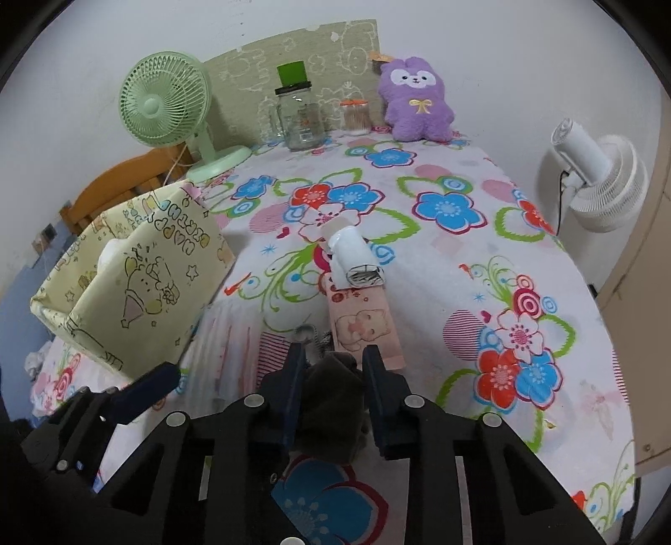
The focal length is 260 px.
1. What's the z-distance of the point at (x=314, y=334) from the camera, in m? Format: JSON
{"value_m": 0.176}
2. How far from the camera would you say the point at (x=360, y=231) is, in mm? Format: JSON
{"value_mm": 244}
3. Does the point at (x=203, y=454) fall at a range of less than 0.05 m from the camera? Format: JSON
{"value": false}
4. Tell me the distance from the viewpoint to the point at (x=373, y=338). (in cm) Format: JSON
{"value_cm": 15.6}
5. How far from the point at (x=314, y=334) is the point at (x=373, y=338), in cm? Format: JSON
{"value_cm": 4.3}
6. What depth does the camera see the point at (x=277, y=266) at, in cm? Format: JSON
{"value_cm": 23.3}
